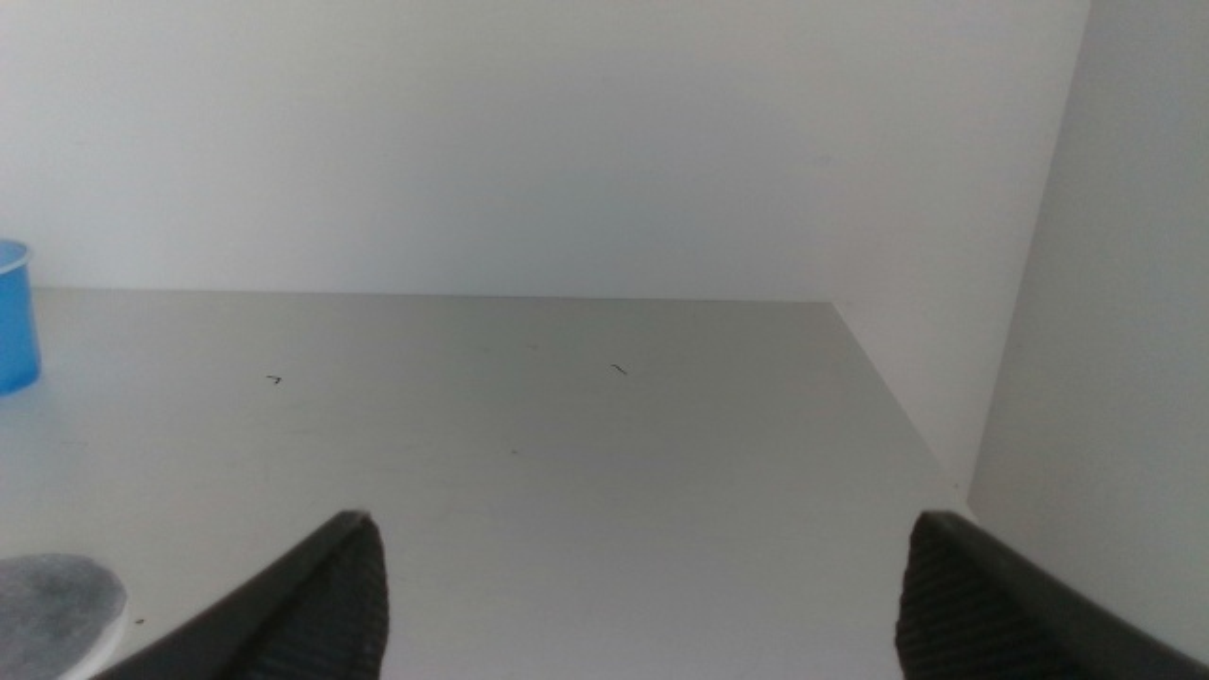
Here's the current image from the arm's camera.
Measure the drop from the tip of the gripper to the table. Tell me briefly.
The drop is 0.166 m.
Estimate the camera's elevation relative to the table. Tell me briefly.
It's 0.244 m up.
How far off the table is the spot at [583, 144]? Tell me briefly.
It's 0.121 m up.
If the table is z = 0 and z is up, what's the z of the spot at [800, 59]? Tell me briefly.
It's 0.183 m up.
